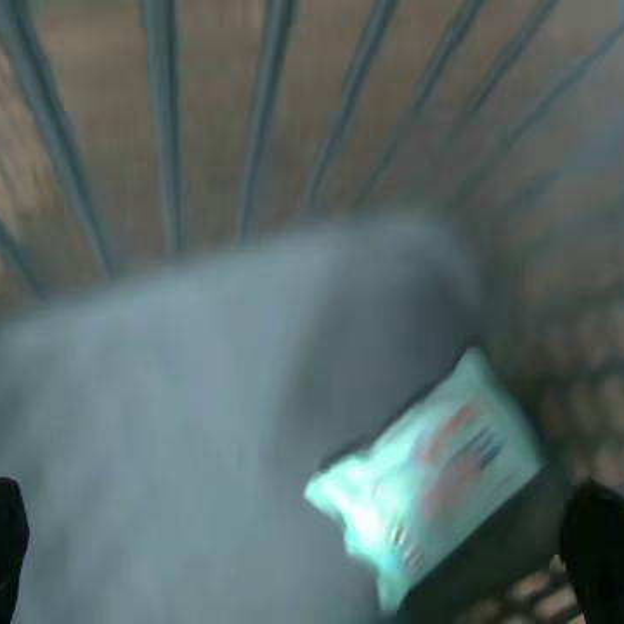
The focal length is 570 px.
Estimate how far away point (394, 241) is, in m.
0.352
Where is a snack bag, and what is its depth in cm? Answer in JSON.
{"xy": [411, 493], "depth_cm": 30.3}
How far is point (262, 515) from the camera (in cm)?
30.2
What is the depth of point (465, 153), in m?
0.300
